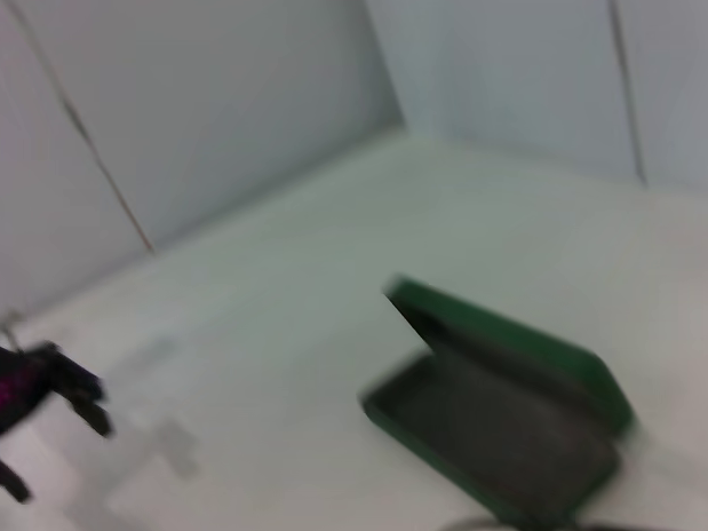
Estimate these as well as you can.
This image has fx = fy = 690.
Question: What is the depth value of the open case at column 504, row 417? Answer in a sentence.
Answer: Measured from the camera, the open case at column 504, row 417 is 40.4 centimeters away.

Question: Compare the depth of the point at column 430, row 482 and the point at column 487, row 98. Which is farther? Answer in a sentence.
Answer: Depth comparison of the point at column 430, row 482 and the point at column 487, row 98: the farther is the point at column 487, row 98.

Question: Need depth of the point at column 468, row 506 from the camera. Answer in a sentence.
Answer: The distance from the camera to the point at column 468, row 506 is 37.7 centimeters.

